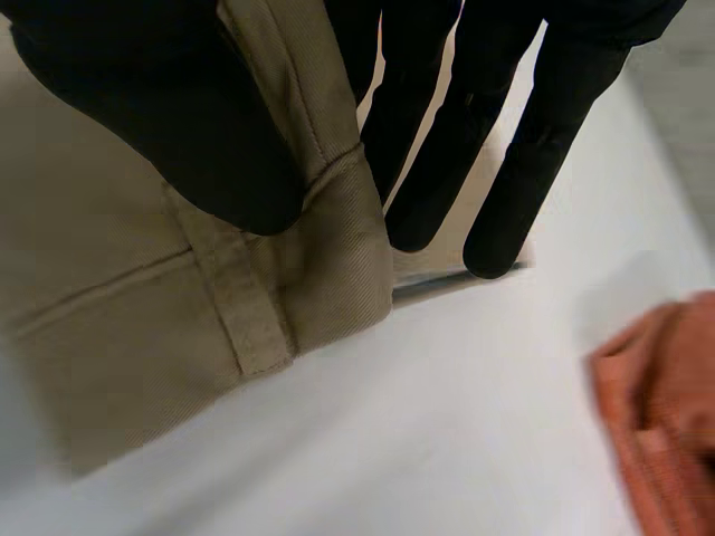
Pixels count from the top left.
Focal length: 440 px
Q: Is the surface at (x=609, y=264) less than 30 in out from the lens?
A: yes
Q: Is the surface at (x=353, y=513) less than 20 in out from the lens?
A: yes
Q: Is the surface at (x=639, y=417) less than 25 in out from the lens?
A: yes
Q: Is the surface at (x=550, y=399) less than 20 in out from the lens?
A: yes
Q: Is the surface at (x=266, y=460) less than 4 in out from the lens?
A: no
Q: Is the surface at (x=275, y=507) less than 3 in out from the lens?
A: no
